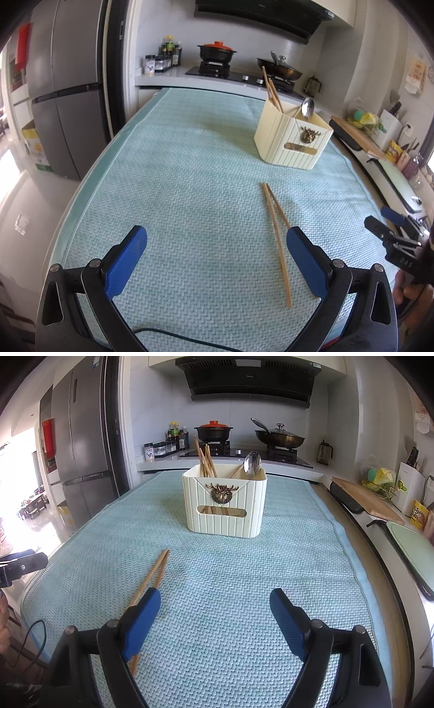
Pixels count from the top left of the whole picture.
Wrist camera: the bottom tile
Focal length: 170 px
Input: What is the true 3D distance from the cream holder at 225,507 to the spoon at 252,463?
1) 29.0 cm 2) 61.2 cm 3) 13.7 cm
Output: 3) 13.7 cm
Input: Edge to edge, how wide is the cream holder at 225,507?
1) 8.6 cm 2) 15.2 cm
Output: 2) 15.2 cm
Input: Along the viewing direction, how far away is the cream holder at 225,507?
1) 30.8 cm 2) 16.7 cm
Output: 1) 30.8 cm
